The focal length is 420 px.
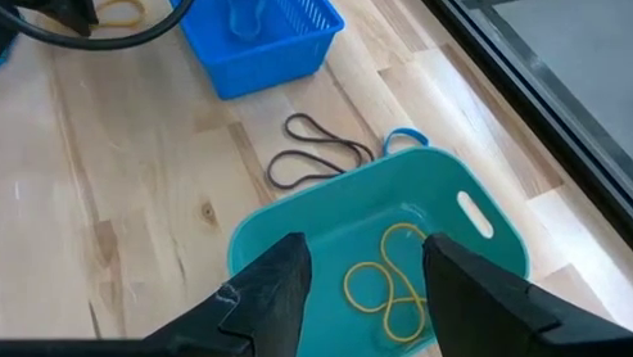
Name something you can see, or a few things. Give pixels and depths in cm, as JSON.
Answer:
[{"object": "teal basket", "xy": [464, 231], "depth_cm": 26.9}]

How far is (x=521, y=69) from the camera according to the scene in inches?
14.38

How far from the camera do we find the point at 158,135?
320 mm

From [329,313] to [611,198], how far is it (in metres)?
0.23

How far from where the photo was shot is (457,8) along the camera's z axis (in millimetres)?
406

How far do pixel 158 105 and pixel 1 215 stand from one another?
0.13 m

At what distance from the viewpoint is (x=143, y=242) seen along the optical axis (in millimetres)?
276

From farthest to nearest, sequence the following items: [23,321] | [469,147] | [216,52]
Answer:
[216,52] > [469,147] > [23,321]

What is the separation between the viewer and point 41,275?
0.856 feet

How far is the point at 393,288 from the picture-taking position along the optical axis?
0.27 metres

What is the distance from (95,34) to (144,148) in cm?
13.5

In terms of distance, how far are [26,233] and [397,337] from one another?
0.24 meters

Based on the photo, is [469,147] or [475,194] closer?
[475,194]

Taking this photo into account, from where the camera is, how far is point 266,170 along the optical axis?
0.31m

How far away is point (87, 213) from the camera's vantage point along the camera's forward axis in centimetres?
28.4

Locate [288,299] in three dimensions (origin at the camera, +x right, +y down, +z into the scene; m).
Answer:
(-0.005, 0.023, 0.078)

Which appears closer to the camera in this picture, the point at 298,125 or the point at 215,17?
the point at 298,125

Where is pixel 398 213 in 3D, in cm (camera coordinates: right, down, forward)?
(5.9, 2.5, 29.6)
